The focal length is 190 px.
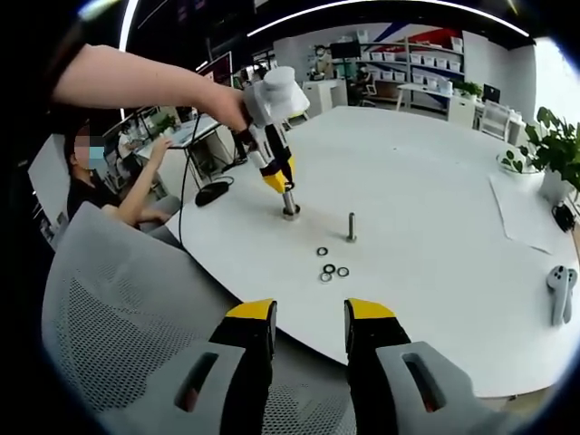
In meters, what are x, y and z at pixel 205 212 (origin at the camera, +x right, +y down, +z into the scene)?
(-0.259, -0.012, 0.468)

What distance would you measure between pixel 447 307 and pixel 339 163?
440mm

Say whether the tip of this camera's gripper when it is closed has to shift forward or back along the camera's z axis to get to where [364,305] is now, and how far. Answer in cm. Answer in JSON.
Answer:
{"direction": "back", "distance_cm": 3.2}

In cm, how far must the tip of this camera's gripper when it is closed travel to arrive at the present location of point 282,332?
15.1

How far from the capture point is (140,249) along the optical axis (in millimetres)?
258

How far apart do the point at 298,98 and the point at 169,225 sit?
0.487 meters

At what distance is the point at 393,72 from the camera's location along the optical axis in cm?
376.7

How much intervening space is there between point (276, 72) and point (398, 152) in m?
0.468

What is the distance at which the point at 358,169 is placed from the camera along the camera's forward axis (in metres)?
0.476

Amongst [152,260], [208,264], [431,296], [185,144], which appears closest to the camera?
[431,296]

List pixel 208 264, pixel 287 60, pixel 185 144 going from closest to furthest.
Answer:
pixel 208 264, pixel 185 144, pixel 287 60

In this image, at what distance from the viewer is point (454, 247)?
25.5 cm

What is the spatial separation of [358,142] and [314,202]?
34.1 cm

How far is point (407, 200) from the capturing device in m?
0.361

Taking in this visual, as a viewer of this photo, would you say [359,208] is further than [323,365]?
Yes

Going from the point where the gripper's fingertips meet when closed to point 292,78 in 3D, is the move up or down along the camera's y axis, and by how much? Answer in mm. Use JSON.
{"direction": "up", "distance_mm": 223}

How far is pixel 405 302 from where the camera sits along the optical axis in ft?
0.722

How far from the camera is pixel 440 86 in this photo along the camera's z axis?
6.516 ft

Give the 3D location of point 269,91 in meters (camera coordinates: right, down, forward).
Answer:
(-0.039, -0.154, 0.194)

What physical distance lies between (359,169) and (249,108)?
338 millimetres

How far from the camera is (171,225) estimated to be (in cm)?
46.1

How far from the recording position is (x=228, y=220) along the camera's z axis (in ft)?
1.386

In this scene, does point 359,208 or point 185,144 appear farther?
point 185,144

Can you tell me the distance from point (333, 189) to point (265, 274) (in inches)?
9.62

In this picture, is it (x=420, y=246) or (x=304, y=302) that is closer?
(x=304, y=302)

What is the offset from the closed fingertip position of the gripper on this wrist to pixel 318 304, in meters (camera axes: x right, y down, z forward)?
(0.013, 0.068, 0.122)

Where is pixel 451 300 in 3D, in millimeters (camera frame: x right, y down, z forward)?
(222, 123, 196)
